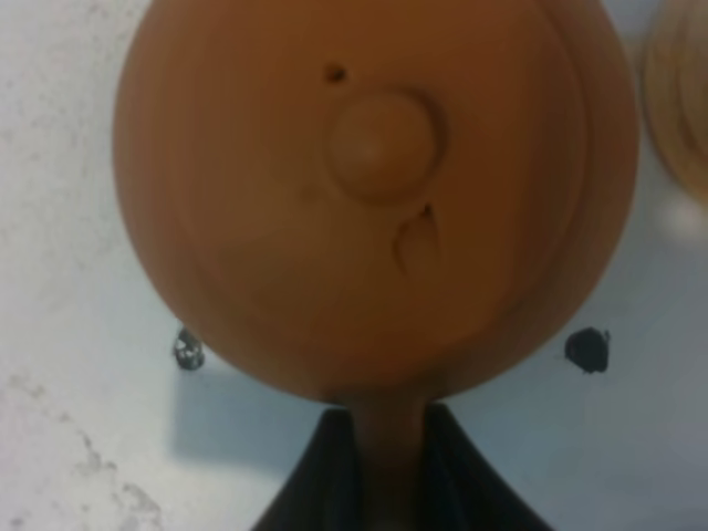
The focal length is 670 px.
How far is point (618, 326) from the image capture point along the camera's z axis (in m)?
0.16

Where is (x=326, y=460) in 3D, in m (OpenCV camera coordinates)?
(-0.004, 0.028, 0.096)

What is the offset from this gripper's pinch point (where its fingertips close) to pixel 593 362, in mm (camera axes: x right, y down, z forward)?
(54, -7, 41)

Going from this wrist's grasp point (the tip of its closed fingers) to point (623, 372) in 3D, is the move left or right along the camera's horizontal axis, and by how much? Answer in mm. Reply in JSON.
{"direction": "right", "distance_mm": 61}

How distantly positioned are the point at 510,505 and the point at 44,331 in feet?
0.41

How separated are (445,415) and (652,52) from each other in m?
0.10

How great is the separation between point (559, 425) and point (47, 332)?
0.12 metres

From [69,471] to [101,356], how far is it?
0.03 meters

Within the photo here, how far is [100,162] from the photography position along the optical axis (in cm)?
16.2

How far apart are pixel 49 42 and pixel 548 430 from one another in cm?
15.1

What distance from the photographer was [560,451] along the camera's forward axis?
0.16 meters

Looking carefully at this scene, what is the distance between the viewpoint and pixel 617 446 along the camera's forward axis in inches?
6.35

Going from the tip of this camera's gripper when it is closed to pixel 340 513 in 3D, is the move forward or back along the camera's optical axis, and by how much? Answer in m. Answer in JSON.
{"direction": "back", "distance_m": 0.034}

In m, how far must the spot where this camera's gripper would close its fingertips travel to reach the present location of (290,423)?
0.05

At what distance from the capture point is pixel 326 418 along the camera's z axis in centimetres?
11.1

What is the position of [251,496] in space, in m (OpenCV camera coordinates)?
(-0.025, 0.055, 0.164)

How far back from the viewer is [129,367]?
163 mm

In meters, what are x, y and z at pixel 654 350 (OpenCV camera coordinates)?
(0.071, 0.020, 0.161)

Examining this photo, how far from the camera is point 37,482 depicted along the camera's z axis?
164 mm

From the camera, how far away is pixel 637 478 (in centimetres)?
16.1

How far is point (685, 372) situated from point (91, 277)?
0.14 m

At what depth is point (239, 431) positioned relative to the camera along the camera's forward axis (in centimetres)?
16.4
